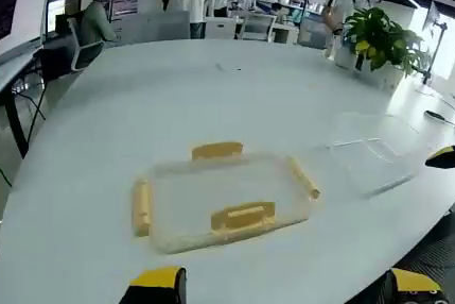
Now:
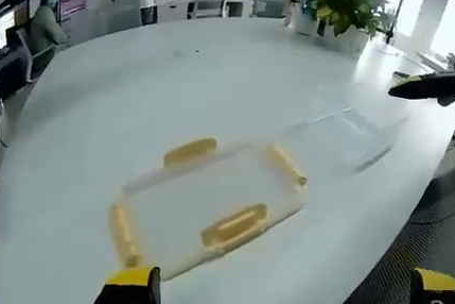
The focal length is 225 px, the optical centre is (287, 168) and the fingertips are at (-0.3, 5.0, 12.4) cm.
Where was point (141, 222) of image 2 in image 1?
[160, 200]
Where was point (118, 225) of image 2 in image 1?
[138, 198]
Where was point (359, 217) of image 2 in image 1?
[365, 235]
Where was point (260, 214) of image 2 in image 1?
[268, 210]
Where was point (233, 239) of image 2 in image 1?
[240, 229]
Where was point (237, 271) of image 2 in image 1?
[237, 259]
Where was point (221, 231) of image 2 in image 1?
[229, 217]
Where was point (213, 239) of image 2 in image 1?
[221, 225]
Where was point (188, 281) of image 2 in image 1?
[191, 258]
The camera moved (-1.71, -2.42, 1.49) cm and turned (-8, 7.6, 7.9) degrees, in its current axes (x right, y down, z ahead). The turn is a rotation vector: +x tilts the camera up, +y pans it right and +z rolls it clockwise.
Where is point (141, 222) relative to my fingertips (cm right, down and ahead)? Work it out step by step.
Same point in image 1: (160, 200)
Lens distortion: large, but it has little effect on this depth
Without the rotation = (160, 200) rotated by (8, -7.6, -7.9) degrees = (124, 190)
Parallax in y = 190 − 222 = -32 px
Pixels from centre = 190 − 168 = 22 px
Depth = (focal length × move down − pixels from centre × move ahead) / parallax = (225 × (-2.42) − 22 × 1.49) / (-32) = (-544.5 − 32.78) / (-32) = -577.28 / (-32) = 18.0 cm
Right of the camera ≈ -14.1 cm
Down from the camera ≈ 5.2 cm
From the fingertips = (right, down, depth) − fingertips = (-14.1, 5.2, 18.0) − (-0.3, 5.0, 12.4) = (-13.8, 0.2, 5.6) cm
If I closed now, would that point be between the fingertips? no
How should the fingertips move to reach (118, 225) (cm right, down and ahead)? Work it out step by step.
Same point in image 1: (138, 198)
Lens distortion: too large to triangulate
Depth ≈ 15.0 cm
Right of the camera ≈ -14.7 cm
Down from the camera ≈ 5.0 cm
From the fingertips = (right, down, depth) − fingertips = (-14.7, 5.0, 15.0) − (-0.3, 5.0, 12.4) = (-14.4, 0.0, 2.6) cm
If I closed now, would that point be between the fingertips? no
